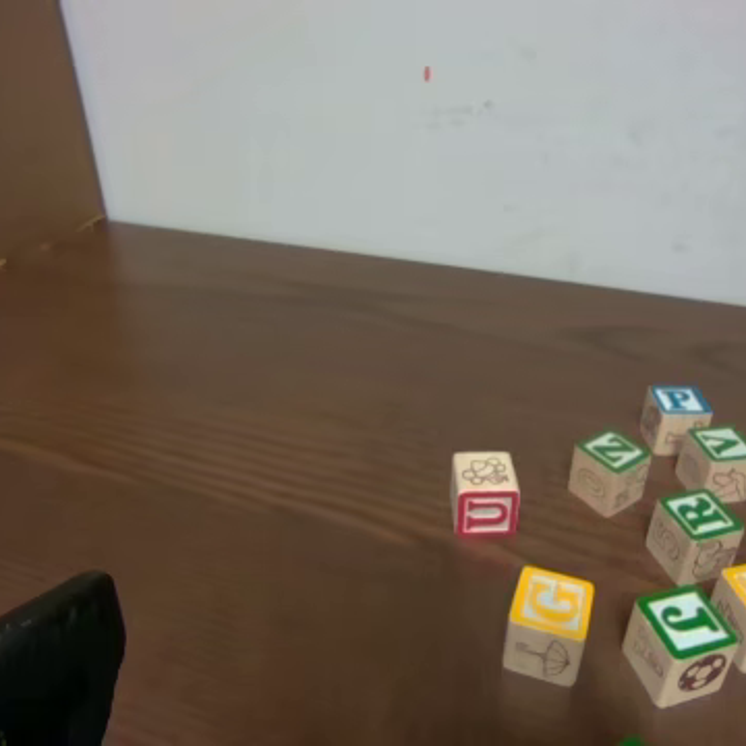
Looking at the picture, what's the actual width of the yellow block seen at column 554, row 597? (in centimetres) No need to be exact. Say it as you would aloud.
Three centimetres.
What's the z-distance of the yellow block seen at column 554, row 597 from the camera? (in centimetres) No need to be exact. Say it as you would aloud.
Twenty-seven centimetres.
